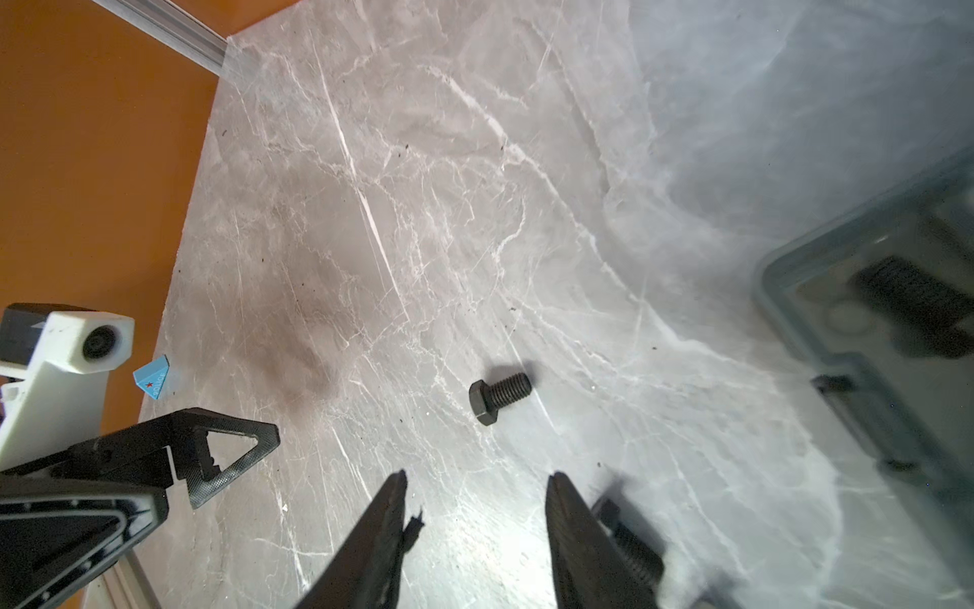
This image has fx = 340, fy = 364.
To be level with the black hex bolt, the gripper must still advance 4 inches.
